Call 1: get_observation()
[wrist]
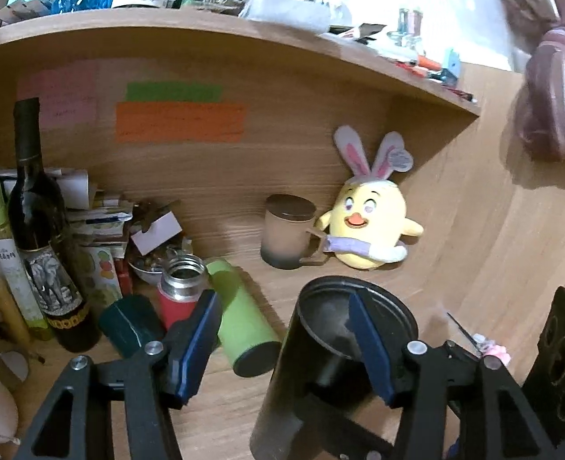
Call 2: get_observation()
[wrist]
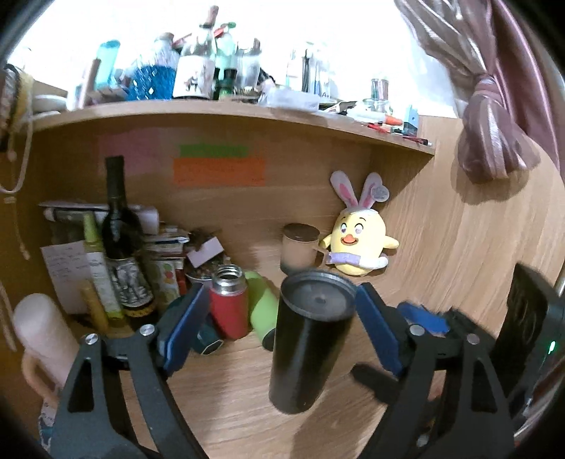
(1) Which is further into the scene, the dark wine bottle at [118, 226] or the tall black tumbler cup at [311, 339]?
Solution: dark wine bottle
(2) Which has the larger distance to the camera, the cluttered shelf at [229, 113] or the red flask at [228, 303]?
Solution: red flask
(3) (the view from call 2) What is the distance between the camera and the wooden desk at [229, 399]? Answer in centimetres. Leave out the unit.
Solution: 23
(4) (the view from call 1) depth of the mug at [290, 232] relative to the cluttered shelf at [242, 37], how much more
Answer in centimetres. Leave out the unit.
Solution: 28
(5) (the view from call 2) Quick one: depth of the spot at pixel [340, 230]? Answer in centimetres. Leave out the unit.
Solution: 55
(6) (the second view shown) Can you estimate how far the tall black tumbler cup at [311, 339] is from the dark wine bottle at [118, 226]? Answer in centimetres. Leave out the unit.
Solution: 27
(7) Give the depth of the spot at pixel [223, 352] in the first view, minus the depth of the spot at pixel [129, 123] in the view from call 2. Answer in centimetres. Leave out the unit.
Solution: 9
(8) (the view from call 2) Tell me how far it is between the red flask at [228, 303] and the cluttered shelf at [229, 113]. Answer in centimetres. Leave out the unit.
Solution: 26
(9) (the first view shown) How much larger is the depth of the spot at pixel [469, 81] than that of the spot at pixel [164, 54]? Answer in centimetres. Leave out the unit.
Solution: 7
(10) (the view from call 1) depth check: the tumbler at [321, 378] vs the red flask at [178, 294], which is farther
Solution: red flask
